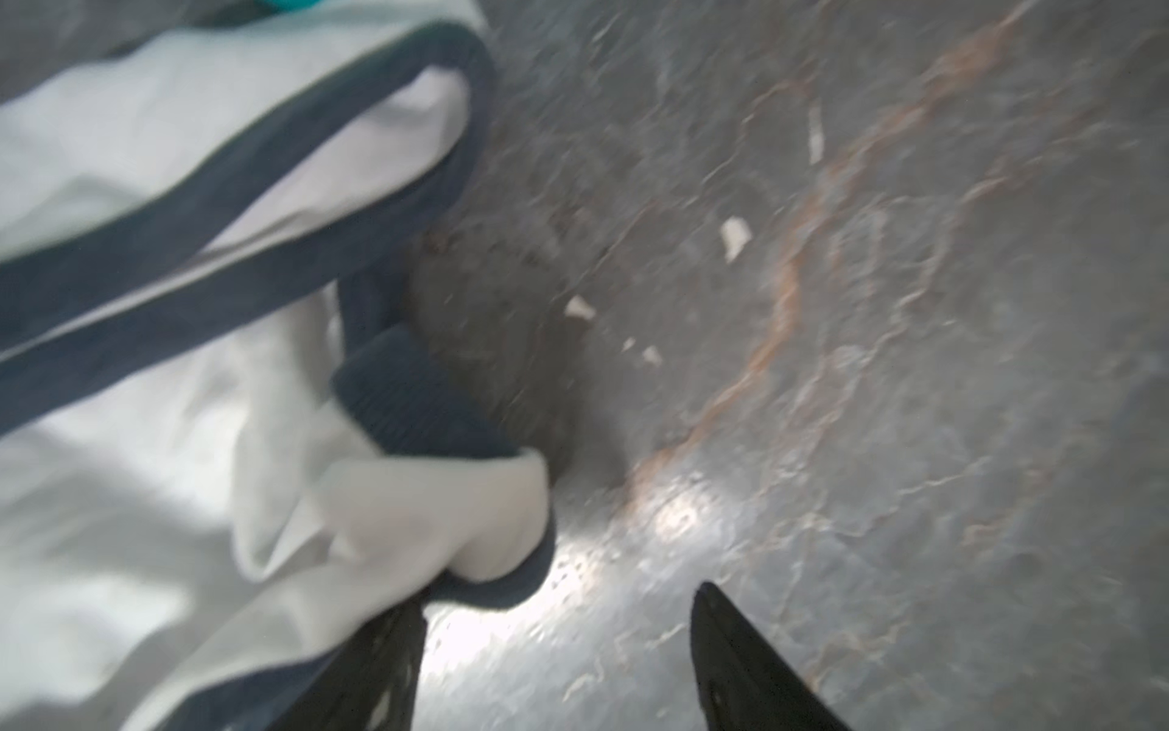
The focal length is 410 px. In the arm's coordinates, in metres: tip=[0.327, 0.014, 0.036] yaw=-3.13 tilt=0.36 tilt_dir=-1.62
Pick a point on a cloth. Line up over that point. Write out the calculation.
Cloth: at (213, 460)
Where the gripper would land: (557, 536)
Offset right in the picture ≈ -0.086 m
Offset up in the picture ≈ 0.027 m
Picture right, in the arm's axes = (cos(yaw), sin(yaw)) = (cos(-3.13), sin(-3.13)) = (-1.000, -0.012)
Picture up, in the arm's axes = (-sin(yaw), cos(yaw)) = (0.012, -1.000)
Move = offset right × picture right + offset up × picture up = -0.086 × (-1.000, -0.012) + 0.027 × (0.012, -1.000) = (0.086, -0.026) m
Target = tip + move = (0.327, 0.014) + (0.086, -0.026) = (0.413, -0.012) m
Distance to move = √(0.086² + (-0.026)²) = 0.090 m
Lined up before moving (within 0.02 m)? 0.090 ≥ 0.02, so no
